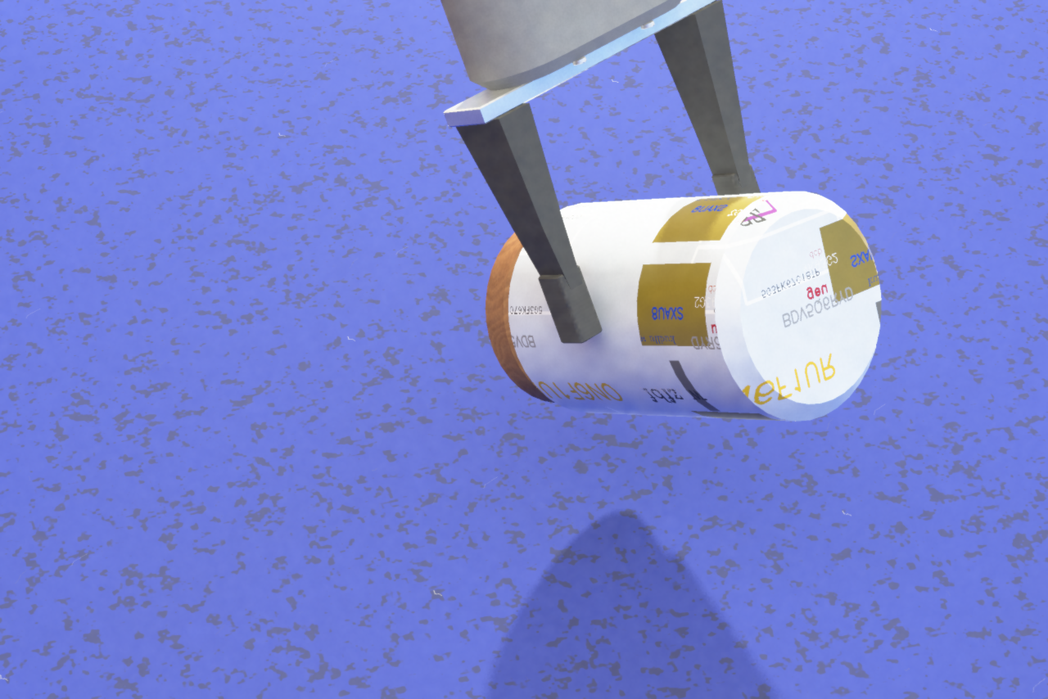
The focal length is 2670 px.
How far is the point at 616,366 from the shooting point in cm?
94.0

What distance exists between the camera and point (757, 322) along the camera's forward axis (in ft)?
2.931

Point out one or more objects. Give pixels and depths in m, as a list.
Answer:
- jar (698, 309): 0.896 m

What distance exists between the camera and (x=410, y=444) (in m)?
1.044

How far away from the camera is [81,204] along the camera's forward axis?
3.871 ft

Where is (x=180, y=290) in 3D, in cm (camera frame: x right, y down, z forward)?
(-14.5, -2.5, 112.7)

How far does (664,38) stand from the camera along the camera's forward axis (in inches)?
38.13

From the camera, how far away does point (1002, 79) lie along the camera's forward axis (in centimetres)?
124.1

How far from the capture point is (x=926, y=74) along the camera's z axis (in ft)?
4.088

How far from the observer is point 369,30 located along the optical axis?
4.231 feet

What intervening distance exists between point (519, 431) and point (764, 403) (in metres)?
0.169

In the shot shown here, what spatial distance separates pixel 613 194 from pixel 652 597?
25.8 centimetres

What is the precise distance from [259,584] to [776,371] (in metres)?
0.216

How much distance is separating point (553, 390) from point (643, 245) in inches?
3.16

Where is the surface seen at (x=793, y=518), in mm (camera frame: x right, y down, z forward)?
(102, 64, 1004)

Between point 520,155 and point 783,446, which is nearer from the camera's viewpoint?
point 520,155

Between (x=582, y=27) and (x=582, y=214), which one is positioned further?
(x=582, y=214)

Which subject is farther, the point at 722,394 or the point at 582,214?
the point at 582,214
